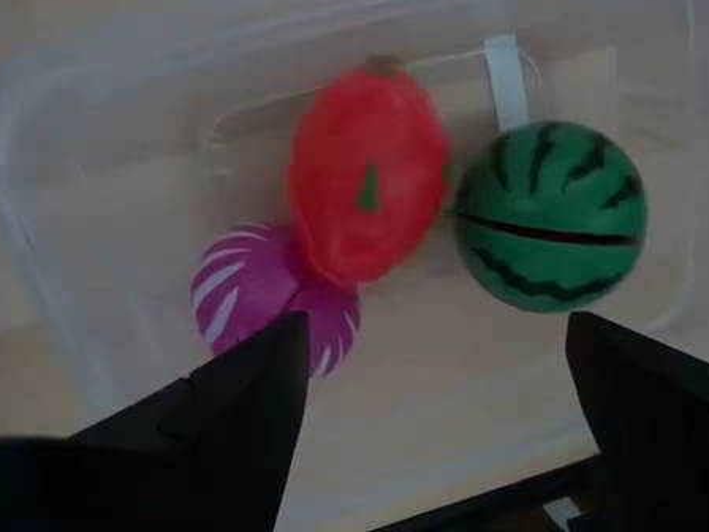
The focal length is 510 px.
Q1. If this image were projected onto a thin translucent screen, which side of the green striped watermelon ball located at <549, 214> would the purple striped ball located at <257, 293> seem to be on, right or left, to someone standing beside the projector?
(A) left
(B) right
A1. A

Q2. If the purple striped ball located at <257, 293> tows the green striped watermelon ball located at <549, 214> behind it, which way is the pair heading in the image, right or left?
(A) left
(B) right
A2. A

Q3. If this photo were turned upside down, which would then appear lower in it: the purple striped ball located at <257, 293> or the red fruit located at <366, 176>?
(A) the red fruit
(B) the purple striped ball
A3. A

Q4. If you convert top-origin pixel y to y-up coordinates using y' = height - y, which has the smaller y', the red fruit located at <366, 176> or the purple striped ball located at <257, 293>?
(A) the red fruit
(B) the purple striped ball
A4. B

